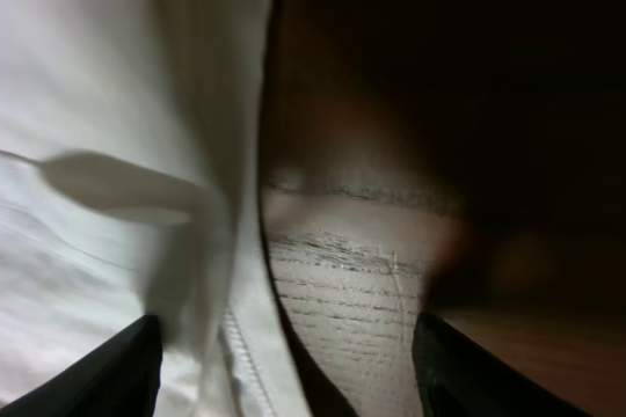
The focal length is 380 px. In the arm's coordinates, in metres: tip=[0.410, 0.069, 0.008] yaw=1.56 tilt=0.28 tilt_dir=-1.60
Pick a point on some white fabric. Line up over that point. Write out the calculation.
White fabric: pixel (53, 172)
Spot straight below the gripper: (301, 300)
Gap right in the picture ≈ -0.051 m
Gap up in the picture ≈ 0.042 m
Picture right, in the arm's axes = (cos(yaw), sin(yaw)) = (cos(1.56), sin(1.56)) = (0.011, 1.000)
Picture up, in the arm's axes = (-sin(yaw), cos(yaw)) = (-1.000, 0.011)
Move = gap right × picture right + gap up × picture up = -0.051 × (0.011, 1.000) + 0.042 × (-1.000, 0.011) = (-0.043, -0.051) m
Goal = tip + move = (0.410, 0.069) + (-0.043, -0.051) = (0.367, 0.018) m
Length of the move = √((-0.043)² + (-0.051)²) = 0.067 m
Lined up to begin with (within 0.02 m)? 0.067 ≥ 0.02, so no
